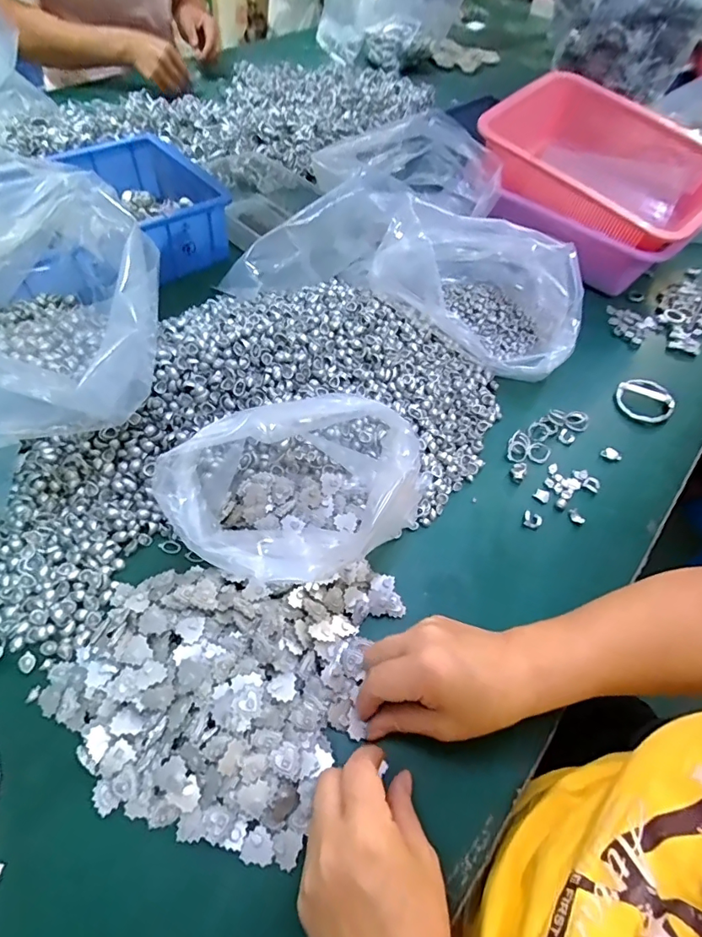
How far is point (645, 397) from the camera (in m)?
0.520
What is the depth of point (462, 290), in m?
0.462
